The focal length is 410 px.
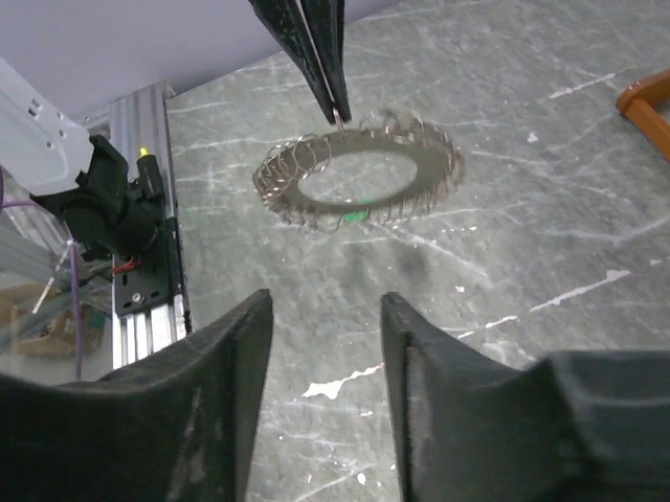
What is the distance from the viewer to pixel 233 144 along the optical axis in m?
0.569

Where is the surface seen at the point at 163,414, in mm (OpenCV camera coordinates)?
(-27, 25, 62)

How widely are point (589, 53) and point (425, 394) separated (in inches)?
23.10

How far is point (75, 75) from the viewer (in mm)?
620

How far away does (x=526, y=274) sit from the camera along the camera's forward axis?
40.1 cm

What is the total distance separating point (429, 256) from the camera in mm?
431

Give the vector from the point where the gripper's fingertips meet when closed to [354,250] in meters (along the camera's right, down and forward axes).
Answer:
(0.016, -0.014, 0.305)

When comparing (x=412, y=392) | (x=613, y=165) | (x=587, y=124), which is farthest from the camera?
(x=587, y=124)

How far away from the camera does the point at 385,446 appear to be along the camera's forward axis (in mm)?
360

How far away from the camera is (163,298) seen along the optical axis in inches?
18.47

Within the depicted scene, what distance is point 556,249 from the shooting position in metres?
0.405

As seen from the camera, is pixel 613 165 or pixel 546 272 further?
pixel 613 165

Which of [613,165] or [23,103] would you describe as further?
[613,165]

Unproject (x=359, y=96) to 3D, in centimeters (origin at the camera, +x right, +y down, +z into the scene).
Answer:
(2.3, -20.5, 55.7)

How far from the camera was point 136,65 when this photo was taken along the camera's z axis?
63.1 centimetres

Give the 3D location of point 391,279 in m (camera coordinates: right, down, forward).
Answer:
(0.050, 0.033, 0.429)

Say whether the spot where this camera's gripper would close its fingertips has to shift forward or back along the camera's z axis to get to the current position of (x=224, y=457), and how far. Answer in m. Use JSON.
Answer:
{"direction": "back", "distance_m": 0.059}

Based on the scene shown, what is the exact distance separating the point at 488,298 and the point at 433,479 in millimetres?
347

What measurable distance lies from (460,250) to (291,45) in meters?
0.298

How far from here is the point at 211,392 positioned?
0.273ft

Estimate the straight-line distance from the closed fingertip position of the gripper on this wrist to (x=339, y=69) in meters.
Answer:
0.116

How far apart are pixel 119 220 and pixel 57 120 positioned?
11.9 centimetres

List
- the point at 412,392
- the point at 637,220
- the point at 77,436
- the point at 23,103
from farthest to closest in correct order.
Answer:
the point at 637,220, the point at 23,103, the point at 412,392, the point at 77,436

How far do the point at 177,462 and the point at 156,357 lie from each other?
28 millimetres

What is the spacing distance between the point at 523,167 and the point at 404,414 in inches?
16.63

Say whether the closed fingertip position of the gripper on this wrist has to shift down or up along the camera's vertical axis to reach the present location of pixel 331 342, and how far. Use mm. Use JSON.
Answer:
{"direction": "down", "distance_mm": 78}

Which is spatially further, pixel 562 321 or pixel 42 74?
pixel 42 74
